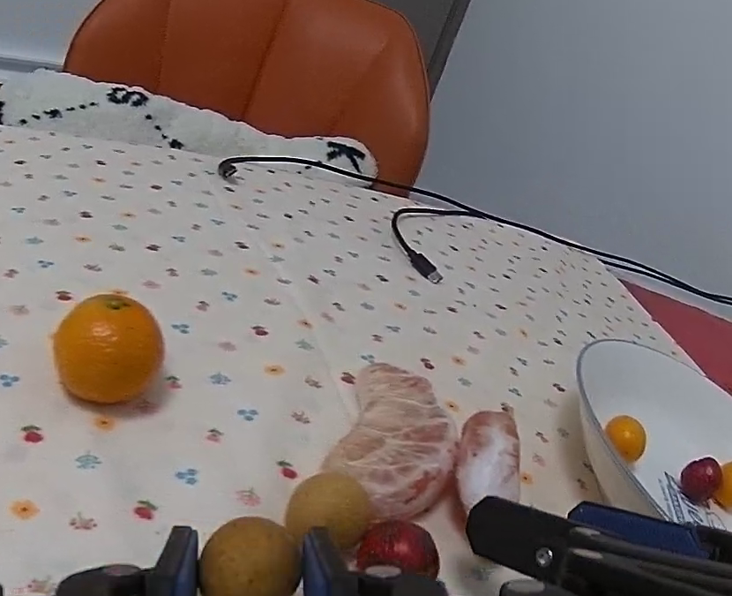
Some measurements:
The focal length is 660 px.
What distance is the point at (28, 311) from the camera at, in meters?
That's 0.242 m.
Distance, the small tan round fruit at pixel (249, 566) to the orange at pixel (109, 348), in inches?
roughly 4.0 in
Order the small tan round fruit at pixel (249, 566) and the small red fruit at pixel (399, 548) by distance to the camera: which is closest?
The small tan round fruit.
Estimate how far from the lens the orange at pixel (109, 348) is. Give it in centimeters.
Looks like 20.3 cm.
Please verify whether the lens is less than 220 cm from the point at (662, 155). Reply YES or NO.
YES
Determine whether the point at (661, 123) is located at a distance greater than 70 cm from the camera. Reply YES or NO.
YES
